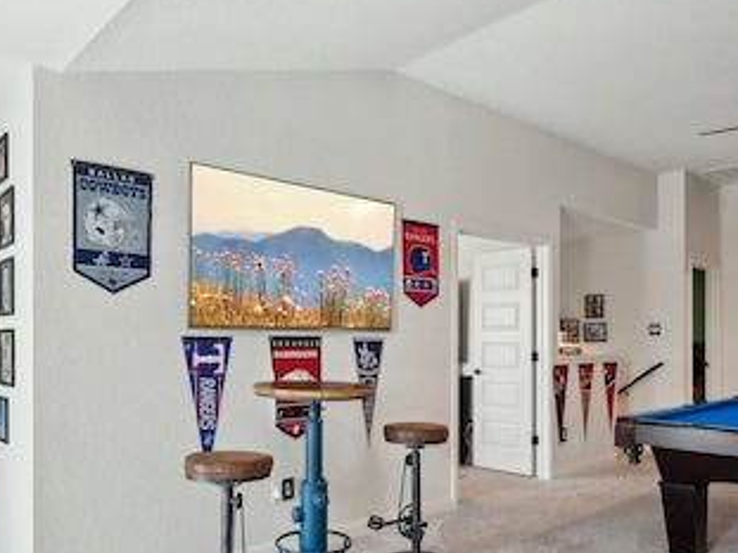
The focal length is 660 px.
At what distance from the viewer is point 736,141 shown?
6037 millimetres

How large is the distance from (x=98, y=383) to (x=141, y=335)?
0.30 meters

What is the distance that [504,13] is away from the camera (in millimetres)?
3373

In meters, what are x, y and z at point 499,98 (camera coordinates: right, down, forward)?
(0.94, -1.28, 4.95)

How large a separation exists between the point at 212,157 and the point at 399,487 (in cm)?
234

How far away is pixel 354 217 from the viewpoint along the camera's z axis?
4108 mm

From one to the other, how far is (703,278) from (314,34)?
6.29 m

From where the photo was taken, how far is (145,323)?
3.18 metres

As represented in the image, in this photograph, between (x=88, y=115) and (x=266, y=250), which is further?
(x=266, y=250)

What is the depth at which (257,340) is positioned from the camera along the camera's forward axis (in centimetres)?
358

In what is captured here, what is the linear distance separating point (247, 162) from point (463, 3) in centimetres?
135

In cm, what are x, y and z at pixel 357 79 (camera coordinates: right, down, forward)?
(-8, -121, 420)

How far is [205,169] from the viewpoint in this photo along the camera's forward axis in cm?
344

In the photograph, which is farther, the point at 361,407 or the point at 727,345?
the point at 727,345

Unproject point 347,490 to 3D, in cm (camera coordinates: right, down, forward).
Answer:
(-14, 129, 390)

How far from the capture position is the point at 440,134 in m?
4.73

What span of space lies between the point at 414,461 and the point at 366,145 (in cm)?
197

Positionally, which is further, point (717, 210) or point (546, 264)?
point (717, 210)

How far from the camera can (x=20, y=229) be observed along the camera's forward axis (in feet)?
9.91

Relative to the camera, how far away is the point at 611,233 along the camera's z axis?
731 centimetres

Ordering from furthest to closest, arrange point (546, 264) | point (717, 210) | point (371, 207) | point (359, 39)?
point (717, 210) → point (546, 264) → point (371, 207) → point (359, 39)

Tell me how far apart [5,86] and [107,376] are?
1489mm

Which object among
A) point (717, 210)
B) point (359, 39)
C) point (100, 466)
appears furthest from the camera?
point (717, 210)
